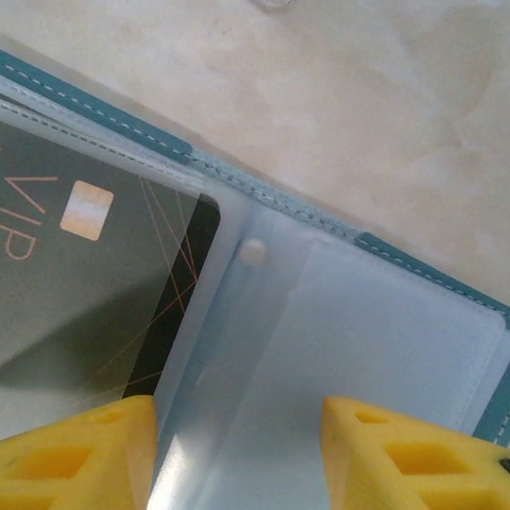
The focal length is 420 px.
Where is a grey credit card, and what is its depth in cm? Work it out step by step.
Location: (63, 255)
Edges: (1, 428), (101, 162)
Span in the image = √((101 - 1)² + (428 - 162)²) = 284 px
Actual span ≈ 6.3 cm
Depth = focal length × actual span / span in the image = 420 × 6.3 / 284 = 9.3 cm
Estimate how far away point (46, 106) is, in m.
0.09
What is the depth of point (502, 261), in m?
0.11
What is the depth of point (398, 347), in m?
0.10
